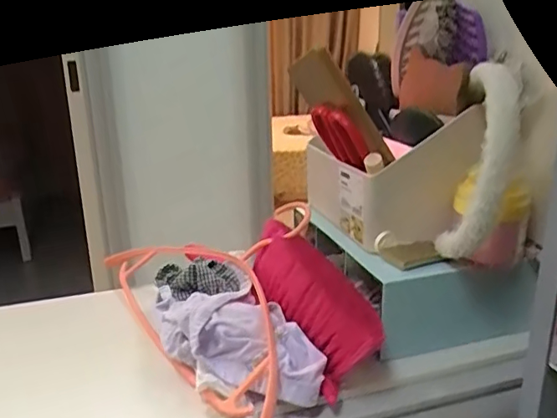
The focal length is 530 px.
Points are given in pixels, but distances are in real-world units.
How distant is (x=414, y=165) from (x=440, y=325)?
14.6 centimetres

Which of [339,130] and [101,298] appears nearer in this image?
[339,130]

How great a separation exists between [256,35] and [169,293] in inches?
45.82

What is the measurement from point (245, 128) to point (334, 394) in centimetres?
151.4

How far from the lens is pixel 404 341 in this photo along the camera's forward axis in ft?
1.543

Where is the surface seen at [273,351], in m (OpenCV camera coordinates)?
(-0.004, 0.113, 0.418)

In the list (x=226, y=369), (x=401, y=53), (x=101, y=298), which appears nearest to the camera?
(x=226, y=369)

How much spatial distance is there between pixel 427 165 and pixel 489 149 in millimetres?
92

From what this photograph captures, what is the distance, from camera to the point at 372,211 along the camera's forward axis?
18.98 inches

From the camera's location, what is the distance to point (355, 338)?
406mm

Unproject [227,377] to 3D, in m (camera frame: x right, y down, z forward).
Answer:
(-0.040, 0.134, 0.418)

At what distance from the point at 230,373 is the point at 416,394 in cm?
15.8

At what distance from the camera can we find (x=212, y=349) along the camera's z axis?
1.422 ft

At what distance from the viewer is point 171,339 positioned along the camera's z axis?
452mm

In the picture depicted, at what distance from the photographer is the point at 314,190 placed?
0.630 metres

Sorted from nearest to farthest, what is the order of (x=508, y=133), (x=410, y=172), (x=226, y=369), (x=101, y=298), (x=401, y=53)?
(x=508, y=133), (x=226, y=369), (x=410, y=172), (x=401, y=53), (x=101, y=298)

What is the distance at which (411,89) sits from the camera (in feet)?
1.702

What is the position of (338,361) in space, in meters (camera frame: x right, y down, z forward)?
(0.047, 0.120, 0.416)

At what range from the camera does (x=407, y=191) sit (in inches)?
18.71

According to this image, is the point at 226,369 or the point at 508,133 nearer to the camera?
the point at 508,133

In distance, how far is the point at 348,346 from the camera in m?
0.408

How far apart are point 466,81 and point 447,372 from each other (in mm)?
253
